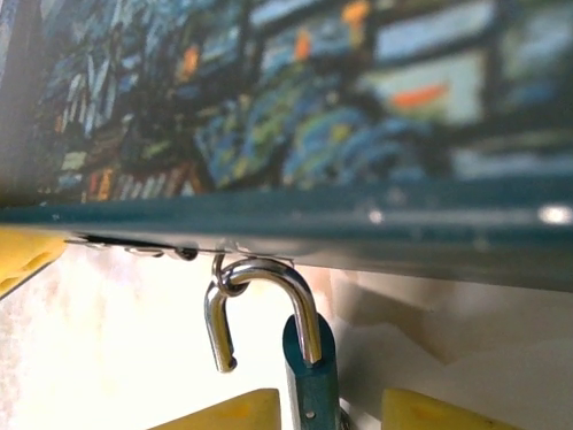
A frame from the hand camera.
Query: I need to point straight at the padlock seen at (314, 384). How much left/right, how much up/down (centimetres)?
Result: The move is 0.4 centimetres to the left and 0.5 centimetres up.
